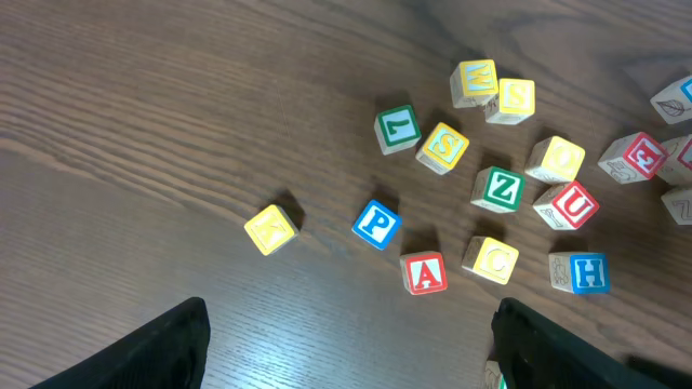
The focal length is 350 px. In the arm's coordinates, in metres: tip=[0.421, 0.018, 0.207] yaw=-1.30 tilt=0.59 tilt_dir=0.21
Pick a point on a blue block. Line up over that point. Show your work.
Blue block: pixel (378, 223)
Spot straight below the gripper: (337, 265)
Gap right in the picture ≈ 0.032 m
Gap up in the picture ≈ 0.036 m
Picture right, in the arm's axes = (cos(yaw), sin(yaw)) = (cos(-1.30), sin(-1.30)) = (0.267, -0.964)
Picture up, in the arm's axes = (-sin(yaw), cos(yaw)) = (0.964, 0.267)
Move = gap right × picture right + gap up × picture up = 0.032 × (0.267, -0.964) + 0.036 × (0.964, 0.267) = (0.043, -0.021) m
New position = tip + move = (0.421, 0.018) + (0.043, -0.021) = (0.464, -0.003) m
Distance to move = √(0.043² + (-0.021)²) = 0.048 m
Lined up already (within 0.02 m)? 0.048 ≥ 0.02, so no
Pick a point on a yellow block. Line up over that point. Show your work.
Yellow block: pixel (270, 228)
Spot straight below the gripper: (337, 265)
Gap right in the picture ≈ -0.054 m
Gap up in the picture ≈ 0.031 m
Picture right, in the arm's axes = (cos(yaw), sin(yaw)) = (cos(-1.30), sin(-1.30)) = (0.267, -0.964)
Picture up, in the arm's axes = (-sin(yaw), cos(yaw)) = (0.964, 0.267)
Move = gap right × picture right + gap up × picture up = -0.054 × (0.267, -0.964) + 0.031 × (0.964, 0.267) = (0.015, 0.060) m
New position = tip + move = (0.421, 0.018) + (0.015, 0.060) = (0.436, 0.078) m
Distance to move = √(0.015² + 0.060²) = 0.062 m
Lined up already (within 0.02 m)? 0.062 ≥ 0.02, so no
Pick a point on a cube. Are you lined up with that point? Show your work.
Cube: pixel (633, 160)
Spot straight below the gripper: (337, 265)
Gap right in the picture ≈ 0.243 m
Gap up in the picture ≈ 0.089 m
Picture right, in the arm's axes = (cos(yaw), sin(yaw)) = (cos(-1.30), sin(-1.30)) = (0.267, -0.964)
Picture up, in the arm's axes = (-sin(yaw), cos(yaw)) = (0.964, 0.267)
Move = gap right × picture right + gap up × picture up = 0.243 × (0.267, -0.964) + 0.089 × (0.964, 0.267) = (0.151, -0.210) m
New position = tip + move = (0.421, 0.018) + (0.151, -0.210) = (0.572, -0.192) m
Distance to move = √(0.151² + (-0.210)²) = 0.259 m
Lined up (within 0.02 m)? 0.259 ≥ 0.02, so no
